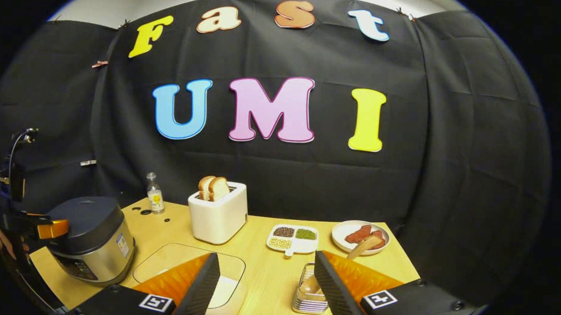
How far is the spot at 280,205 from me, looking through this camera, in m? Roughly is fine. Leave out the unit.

0.90

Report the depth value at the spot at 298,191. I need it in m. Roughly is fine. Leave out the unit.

0.88

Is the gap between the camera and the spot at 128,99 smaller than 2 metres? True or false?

true

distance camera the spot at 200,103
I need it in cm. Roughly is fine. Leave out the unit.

84

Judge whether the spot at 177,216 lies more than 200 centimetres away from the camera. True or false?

false

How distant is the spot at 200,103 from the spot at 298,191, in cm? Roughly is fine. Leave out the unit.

67

